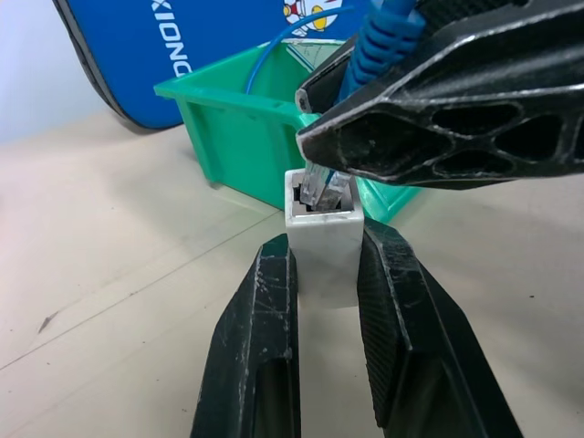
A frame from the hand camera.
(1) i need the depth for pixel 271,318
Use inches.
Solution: 2.4 in.
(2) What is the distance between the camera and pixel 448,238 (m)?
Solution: 0.180 m.
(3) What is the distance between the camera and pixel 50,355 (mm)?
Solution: 157 mm.
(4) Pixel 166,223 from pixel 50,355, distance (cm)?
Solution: 9.6 cm.
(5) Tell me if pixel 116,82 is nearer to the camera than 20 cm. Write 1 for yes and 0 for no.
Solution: 0
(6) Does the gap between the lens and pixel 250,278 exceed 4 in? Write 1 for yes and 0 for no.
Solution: 0
